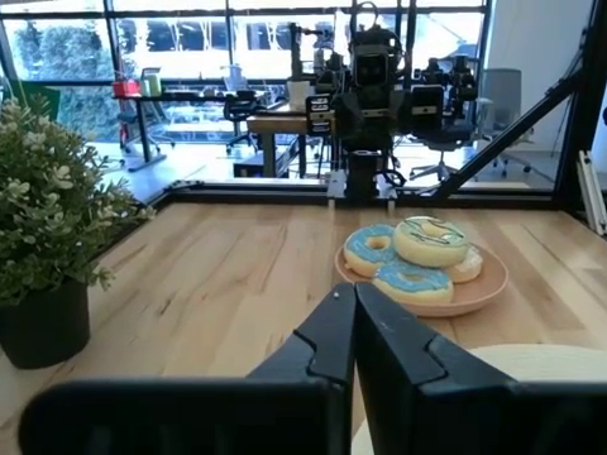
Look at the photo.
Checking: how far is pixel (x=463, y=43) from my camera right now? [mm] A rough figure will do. The camera sees pixel (x=463, y=43) at a depth of 3399mm.
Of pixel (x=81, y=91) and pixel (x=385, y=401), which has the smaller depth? Depth-wise, of pixel (x=81, y=91) and pixel (x=385, y=401), the nearer is pixel (x=385, y=401).
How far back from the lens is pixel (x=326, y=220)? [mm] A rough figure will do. Along the camera's viewing axis, pixel (x=326, y=220) is 678mm out.
